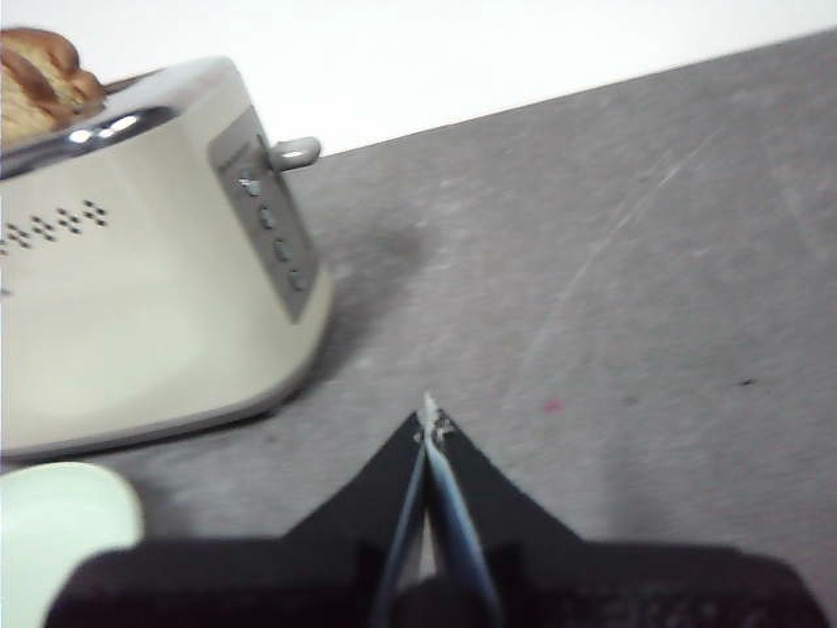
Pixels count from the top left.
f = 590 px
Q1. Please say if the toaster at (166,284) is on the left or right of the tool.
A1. Left.

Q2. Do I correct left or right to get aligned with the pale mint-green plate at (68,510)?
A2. Left.

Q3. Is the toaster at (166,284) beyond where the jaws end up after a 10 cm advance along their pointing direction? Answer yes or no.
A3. Yes.

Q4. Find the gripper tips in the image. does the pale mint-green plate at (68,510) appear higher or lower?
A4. Lower.

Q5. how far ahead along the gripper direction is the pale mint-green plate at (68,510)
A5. 0.138 m.

